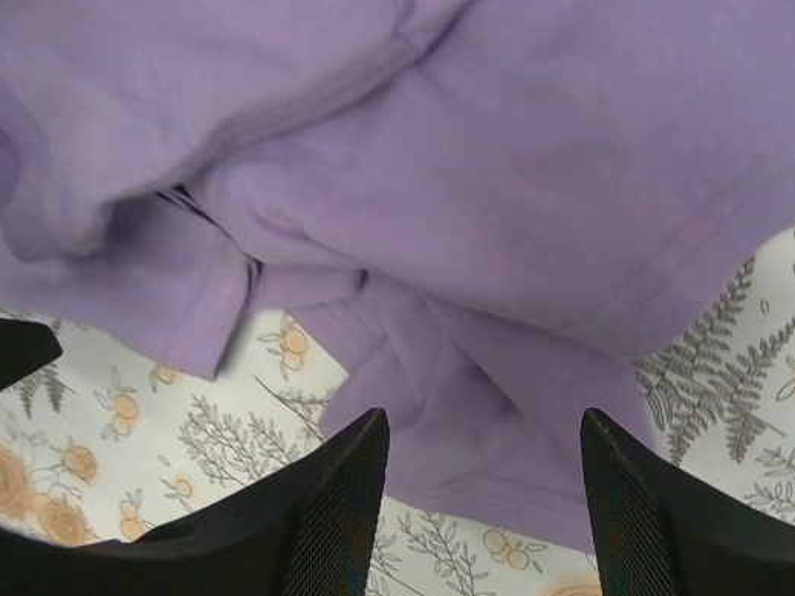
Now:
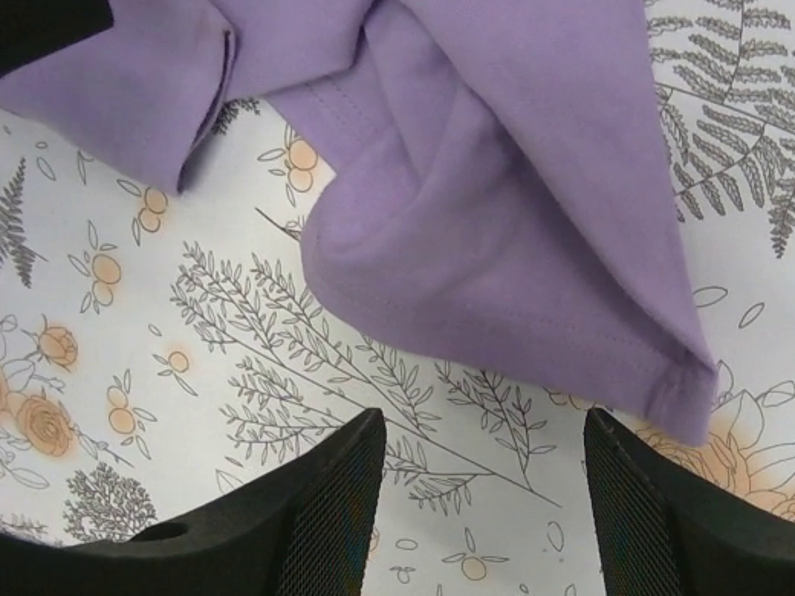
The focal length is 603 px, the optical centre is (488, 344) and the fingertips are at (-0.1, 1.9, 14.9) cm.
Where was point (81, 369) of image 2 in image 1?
[99, 483]
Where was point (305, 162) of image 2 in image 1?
[296, 347]
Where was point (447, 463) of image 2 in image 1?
out of view
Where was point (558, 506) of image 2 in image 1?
out of view
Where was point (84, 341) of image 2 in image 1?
[103, 461]
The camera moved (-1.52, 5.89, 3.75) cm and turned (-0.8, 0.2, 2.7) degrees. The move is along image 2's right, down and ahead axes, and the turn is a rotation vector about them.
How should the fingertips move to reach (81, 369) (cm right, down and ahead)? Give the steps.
Match in image 1: (99, 483)
Lens distortion: small
Without the rotation = (99, 483) rotated by (0.8, -0.2, -2.7) degrees = (104, 493)
Shift in y = 493 - 369 = 124 px
Pixels from centre = 493 - 344 = 149 px
Depth = (focal length * move down - pixels from centre * move ahead) / shift = (603 * 5.89 - 149 * 3.75) / 124 = (3551.67 - 558.75) / 124 = 2992.92 / 124 = 24.1 cm
Right of the camera ≈ -16.5 cm
Down from the camera ≈ 1.0 cm
Offset = (right, down, depth) - fingertips = (-16.5, 1.0, 24.1) - (-0.1, 1.9, 14.9) = (-16.4, -0.9, 9.2) cm
If I closed now, would that point be between the fingertips? no
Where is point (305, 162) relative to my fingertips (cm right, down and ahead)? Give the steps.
Match in image 1: (296, 347)
Lens distortion: small
Without the rotation = (296, 347) rotated by (0.8, -0.2, -2.7) degrees = (294, 348)
Shift in y = 348 - 162 = 186 px
Pixels from centre = 348 - 344 = 4 px
Depth = (focal length * move down - pixels from centre * move ahead) / shift = (603 * 5.89 - 4 * 3.75) / 186 = (3551.67 - 15) / 186 = 3536.67 / 186 = 19.0 cm
Right of the camera = (x - centre x) * depth / focal length = (305 - 488) * 19.0 / 603 = -5.8 cm
Down from the camera = (y - centre y) * depth / focal length = (162 - 344) * 19.0 / 603 = -5.7 cm
Offset = (right, down, depth) - fingertips = (-5.8, -5.7, 19.0) - (-0.1, 1.9, 14.9) = (-5.7, -7.6, 4.1) cm
If I closed now, would that point be between the fingertips? no
